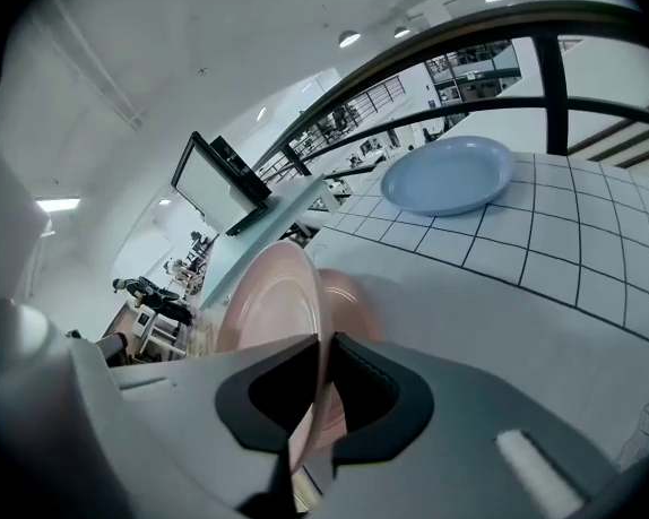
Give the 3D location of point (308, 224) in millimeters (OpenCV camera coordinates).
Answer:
(-198, -420, 2004)

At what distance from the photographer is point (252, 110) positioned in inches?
114.02

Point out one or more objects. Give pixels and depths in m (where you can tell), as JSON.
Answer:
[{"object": "pink plate", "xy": [266, 297], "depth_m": 0.201}, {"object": "blue plate", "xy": [450, 174], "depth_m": 0.260}, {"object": "gridded table", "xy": [602, 265]}]

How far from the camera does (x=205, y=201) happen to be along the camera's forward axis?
74.7 cm

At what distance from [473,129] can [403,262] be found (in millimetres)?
2132

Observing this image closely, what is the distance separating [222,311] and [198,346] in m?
2.394

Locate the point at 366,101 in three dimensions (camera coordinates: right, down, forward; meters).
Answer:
(1.293, -5.000, 4.035)

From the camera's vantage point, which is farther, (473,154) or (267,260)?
(473,154)

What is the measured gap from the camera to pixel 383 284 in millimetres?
228

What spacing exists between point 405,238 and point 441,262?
0.075 metres

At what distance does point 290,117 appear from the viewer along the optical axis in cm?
370.2

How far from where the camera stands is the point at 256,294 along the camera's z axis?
215 millimetres

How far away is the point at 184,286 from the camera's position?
437.6cm

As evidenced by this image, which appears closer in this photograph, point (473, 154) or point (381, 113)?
point (473, 154)

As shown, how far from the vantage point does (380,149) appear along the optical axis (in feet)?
16.994

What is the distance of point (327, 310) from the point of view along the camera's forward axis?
0.108m

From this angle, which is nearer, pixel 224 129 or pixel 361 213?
pixel 361 213

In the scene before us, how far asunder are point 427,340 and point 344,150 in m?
4.976
